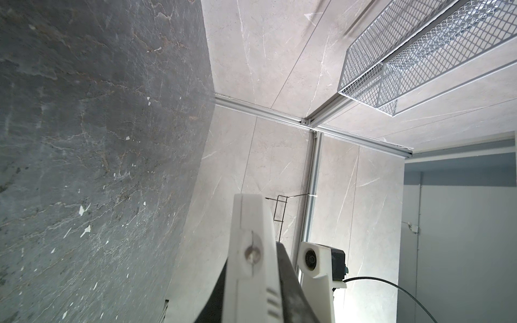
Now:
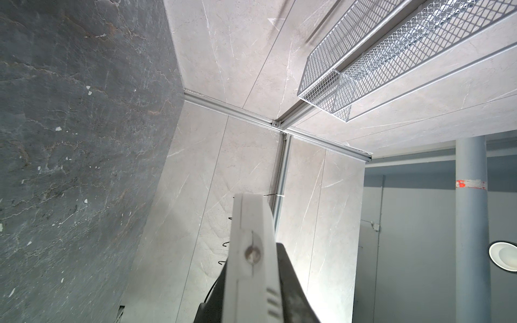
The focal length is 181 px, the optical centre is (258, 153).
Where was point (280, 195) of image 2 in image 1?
[313, 195]
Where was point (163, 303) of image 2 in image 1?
[202, 299]
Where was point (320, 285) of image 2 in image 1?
[359, 290]
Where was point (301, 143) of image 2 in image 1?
[332, 141]
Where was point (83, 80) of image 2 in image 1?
[145, 92]
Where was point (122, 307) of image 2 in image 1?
[167, 301]
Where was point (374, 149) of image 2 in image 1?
[415, 144]
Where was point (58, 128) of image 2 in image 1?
[127, 138]
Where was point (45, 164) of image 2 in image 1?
[118, 170]
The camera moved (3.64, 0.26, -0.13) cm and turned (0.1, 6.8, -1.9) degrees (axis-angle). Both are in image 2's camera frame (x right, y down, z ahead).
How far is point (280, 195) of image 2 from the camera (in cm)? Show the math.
Same point in image 1: (313, 195)
Lens distortion: small
Without the rotation = (313, 195) rotated by (-0.1, -6.8, 1.9) degrees = (289, 196)
Parallax in x = 289 - 280 = 9 px, too small to triangulate
Depth ~ 79.0 cm
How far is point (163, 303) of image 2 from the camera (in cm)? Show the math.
Same point in image 1: (202, 299)
Lens distortion: small, but non-square pixels can throw off triangulation
Depth ~ 64.6 cm
